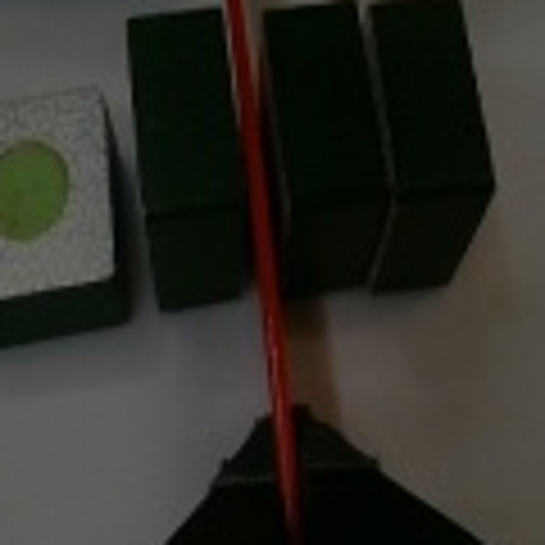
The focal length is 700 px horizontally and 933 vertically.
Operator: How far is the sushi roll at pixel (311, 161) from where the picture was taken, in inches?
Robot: 4.9
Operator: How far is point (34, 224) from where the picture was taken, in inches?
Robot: 5.3
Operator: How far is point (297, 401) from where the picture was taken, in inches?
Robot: 5.9
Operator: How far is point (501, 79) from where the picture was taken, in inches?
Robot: 6.8
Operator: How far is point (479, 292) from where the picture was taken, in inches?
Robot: 6.2
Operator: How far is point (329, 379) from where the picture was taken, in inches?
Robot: 5.9
